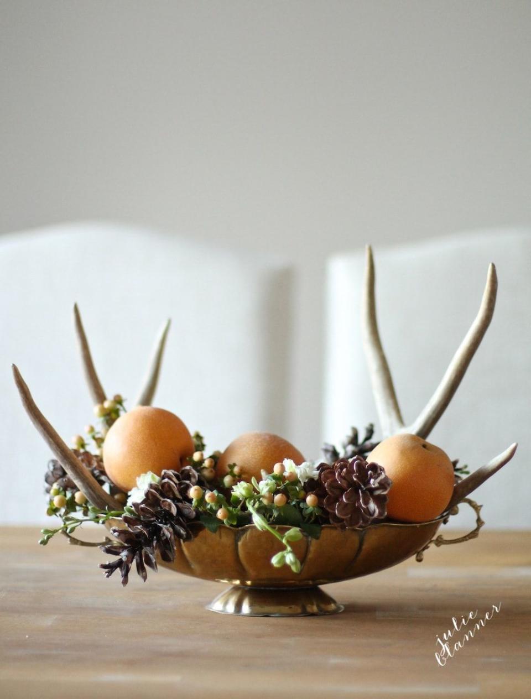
Input: I need the actual distance from the weathered antler at (378, 357) to the round orange fruit at (145, 445), not the on-screen one. [centimeters] Round it.
Output: 27
Input: Using depth, how far is the brass bowl at (313, 554) from point (191, 460), in centimeters? Round it.
Output: 13
Input: Who's farther from the camera here, the weathered antler at (378, 357) or the dark brown pinecone at (155, 525)?
Output: weathered antler
Input: How far does the camera sit from the antler at (449, 376), in centimeters? Round it.
Output: 112
Input: Does the gap between the lens and the brass bowl at (313, 554) exceed 200 cm?
Output: no
Input: depth of the round orange fruit at (145, 445)
[centimeters] Round it.
Output: 102
Input: what depth is the bowl pedestal base at
[centimeters] Round it.
Output: 106
